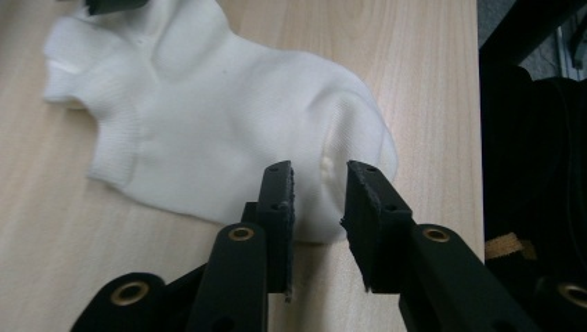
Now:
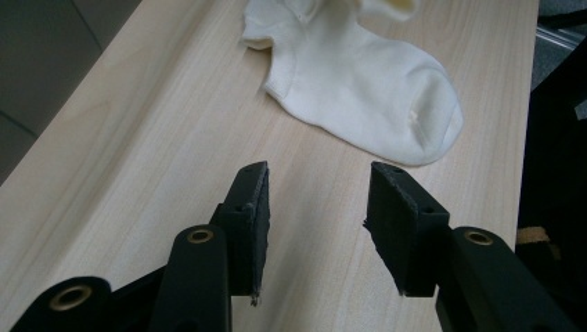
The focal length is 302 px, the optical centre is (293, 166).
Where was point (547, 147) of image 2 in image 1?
[507, 127]
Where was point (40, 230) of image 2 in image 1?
out of view
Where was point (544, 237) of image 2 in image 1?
[517, 246]
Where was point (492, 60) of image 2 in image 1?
[426, 51]
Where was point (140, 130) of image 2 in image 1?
out of view
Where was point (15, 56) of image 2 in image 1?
out of view
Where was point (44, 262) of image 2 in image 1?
out of view
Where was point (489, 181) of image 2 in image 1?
hidden
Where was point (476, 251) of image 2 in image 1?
on the gripper
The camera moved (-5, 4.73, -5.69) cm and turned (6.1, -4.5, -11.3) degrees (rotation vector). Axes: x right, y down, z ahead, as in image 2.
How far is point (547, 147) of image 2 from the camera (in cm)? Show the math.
Same point in image 1: (507, 127)
Lens distortion: small
With the camera's turn undone = (507, 127) rotated by (-6.1, 4.5, 11.3) degrees = (545, 205)
Parallax in y = 205 - 147 = 58 px
Pixels from centre = 205 - 166 = 39 px
Depth = (focal length * move down - pixels from centre * move ahead) / parallax = (302 * 4.73 - 39 * (-5.69)) / 58 = (1428.46 - (-221.91)) / 58 = 1650.37 / 58 = 28.5 cm
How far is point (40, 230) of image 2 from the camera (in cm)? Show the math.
Same point in image 1: out of view, so can't triangulate
Depth ~ 13.9 cm
